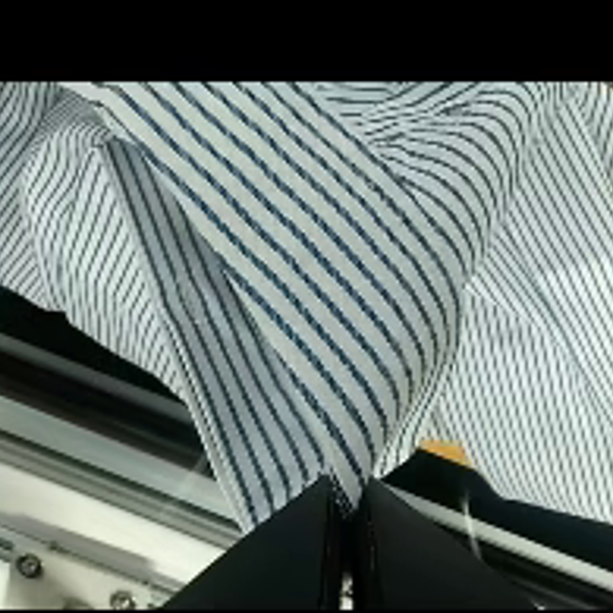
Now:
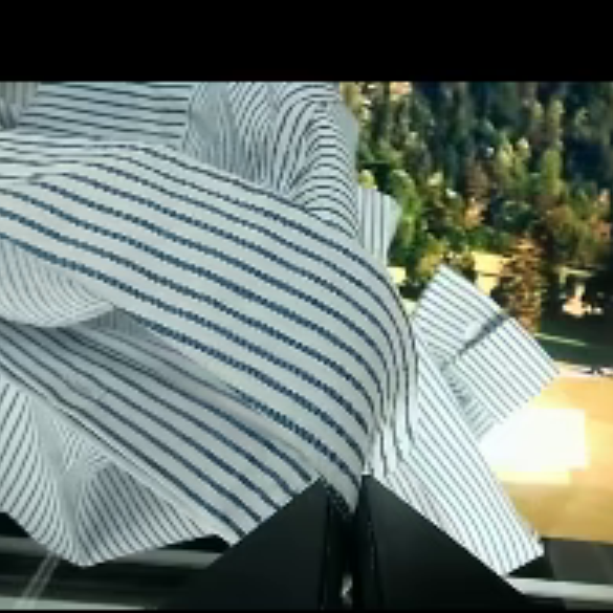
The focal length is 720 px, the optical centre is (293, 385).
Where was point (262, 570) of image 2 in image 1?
on the gripper
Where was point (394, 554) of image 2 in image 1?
on the gripper
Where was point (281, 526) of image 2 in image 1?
on the gripper
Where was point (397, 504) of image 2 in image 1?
on the gripper
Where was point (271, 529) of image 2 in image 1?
on the gripper
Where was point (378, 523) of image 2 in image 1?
on the gripper
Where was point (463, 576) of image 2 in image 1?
on the gripper
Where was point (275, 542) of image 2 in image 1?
on the gripper
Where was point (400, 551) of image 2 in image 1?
on the gripper
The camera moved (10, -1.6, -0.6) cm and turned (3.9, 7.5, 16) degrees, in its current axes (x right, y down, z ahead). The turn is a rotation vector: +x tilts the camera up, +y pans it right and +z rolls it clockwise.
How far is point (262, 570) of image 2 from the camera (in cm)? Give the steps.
Match in image 1: it moves with the camera, so can't triangulate
Estimated depth ≈ 11.3 cm
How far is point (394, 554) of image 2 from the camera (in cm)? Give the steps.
Match in image 1: it moves with the camera, so can't triangulate
Estimated depth ≈ 12.2 cm
